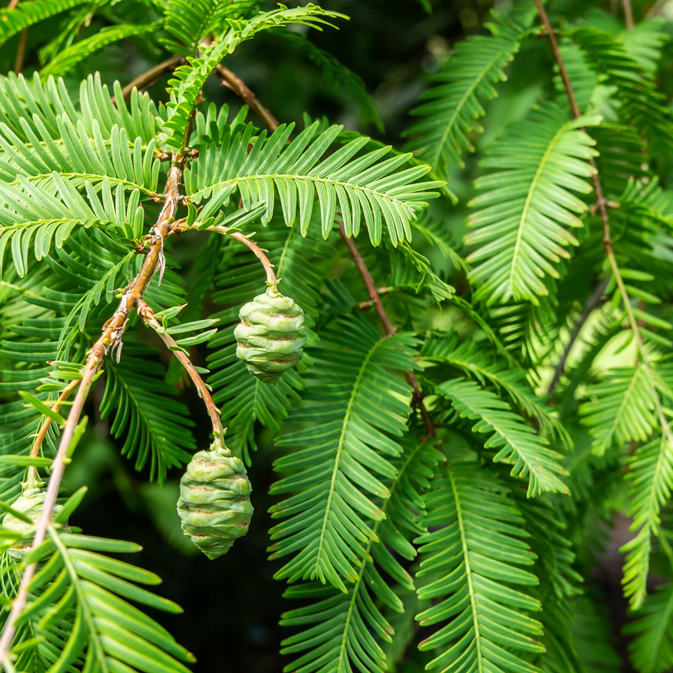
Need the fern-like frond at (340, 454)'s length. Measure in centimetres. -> About 5.4 cm
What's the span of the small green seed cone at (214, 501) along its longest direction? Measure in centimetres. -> About 2.1 cm
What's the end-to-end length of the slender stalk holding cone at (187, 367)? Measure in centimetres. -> About 3.0 cm
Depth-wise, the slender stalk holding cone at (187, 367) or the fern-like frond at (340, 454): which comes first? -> The slender stalk holding cone
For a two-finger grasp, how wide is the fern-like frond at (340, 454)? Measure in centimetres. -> About 2.5 cm
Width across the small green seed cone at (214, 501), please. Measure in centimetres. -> About 1.3 cm
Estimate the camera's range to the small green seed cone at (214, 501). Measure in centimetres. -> About 15.5 cm
